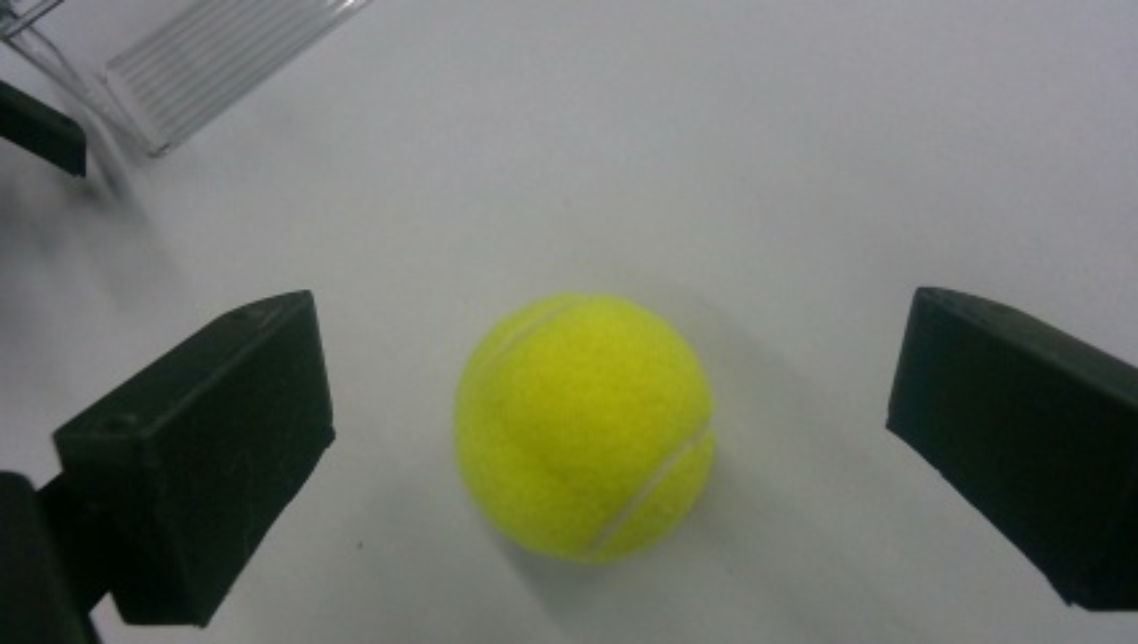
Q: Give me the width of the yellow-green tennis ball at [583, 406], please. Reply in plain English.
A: The real width of the yellow-green tennis ball at [583, 406] is roughly 2.3 inches.
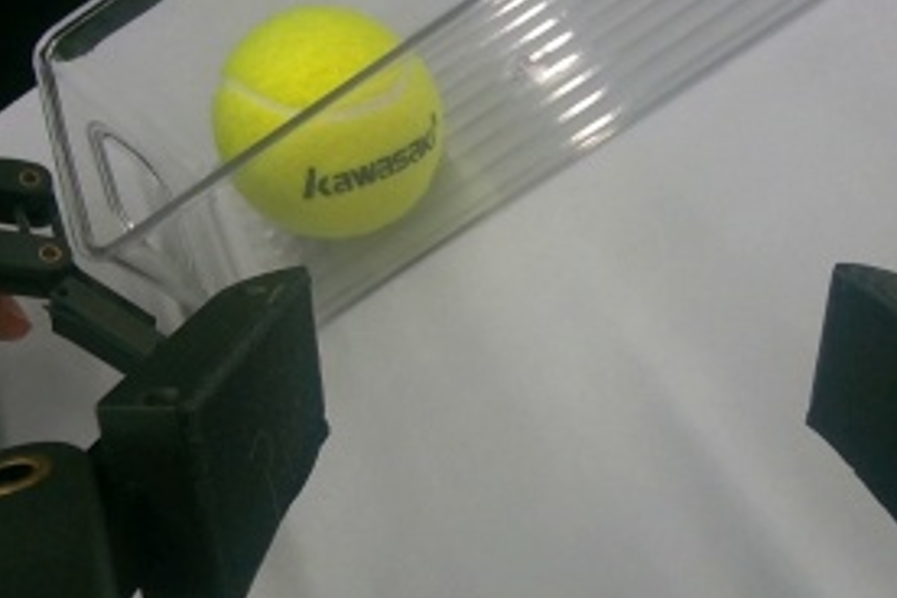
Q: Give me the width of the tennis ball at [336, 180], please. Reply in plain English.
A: The real width of the tennis ball at [336, 180] is roughly 2.5 inches.
